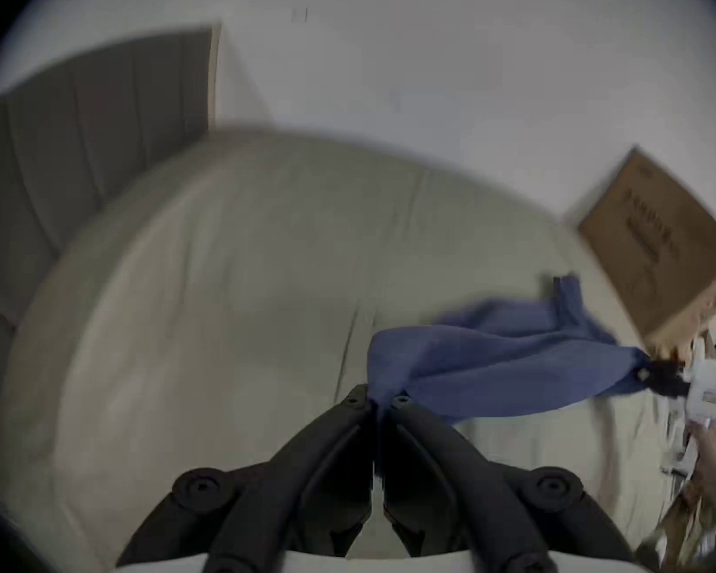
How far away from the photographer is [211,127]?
48.7cm

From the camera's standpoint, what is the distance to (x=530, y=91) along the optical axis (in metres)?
0.477

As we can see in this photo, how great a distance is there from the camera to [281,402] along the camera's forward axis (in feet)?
0.650

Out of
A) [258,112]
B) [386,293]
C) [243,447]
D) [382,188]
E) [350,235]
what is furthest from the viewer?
[258,112]

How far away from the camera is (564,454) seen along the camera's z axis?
0.647ft

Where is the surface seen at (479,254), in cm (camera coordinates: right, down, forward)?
(20.0, -5.4, 38.1)

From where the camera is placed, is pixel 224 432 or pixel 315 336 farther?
pixel 315 336

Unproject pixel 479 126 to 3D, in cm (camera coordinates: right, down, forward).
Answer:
(37.3, -50.6, 61.9)

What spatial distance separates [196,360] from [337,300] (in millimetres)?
159

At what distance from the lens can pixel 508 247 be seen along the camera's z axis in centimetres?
42.0

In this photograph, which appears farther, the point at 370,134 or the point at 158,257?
the point at 370,134

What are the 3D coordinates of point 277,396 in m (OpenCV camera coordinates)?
(-0.072, 0.096, 0.200)

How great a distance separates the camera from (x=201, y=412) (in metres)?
0.174

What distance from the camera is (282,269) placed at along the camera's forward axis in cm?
28.1

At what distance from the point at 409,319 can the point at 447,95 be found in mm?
691

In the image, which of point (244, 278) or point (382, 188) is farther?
point (382, 188)

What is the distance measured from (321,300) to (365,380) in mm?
97

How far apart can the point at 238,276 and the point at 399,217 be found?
0.259 metres

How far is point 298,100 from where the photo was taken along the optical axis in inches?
24.35

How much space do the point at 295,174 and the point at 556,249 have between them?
612 millimetres

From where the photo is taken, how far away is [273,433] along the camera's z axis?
0.181 meters

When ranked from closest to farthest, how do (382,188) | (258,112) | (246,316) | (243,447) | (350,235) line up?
(243,447), (246,316), (350,235), (382,188), (258,112)

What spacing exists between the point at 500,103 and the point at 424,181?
439 millimetres
